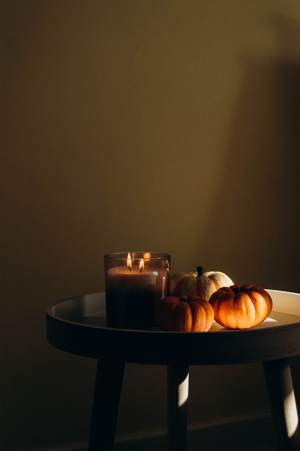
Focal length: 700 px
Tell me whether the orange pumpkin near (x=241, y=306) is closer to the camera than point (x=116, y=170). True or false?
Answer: true
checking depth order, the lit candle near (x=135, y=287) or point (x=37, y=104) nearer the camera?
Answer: The closer one is the lit candle near (x=135, y=287).
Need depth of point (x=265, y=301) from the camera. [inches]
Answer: Maybe 40.1 in.
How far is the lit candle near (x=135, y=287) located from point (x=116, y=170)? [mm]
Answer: Around 458 mm.
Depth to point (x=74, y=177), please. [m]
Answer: Maybe 1.389 m.
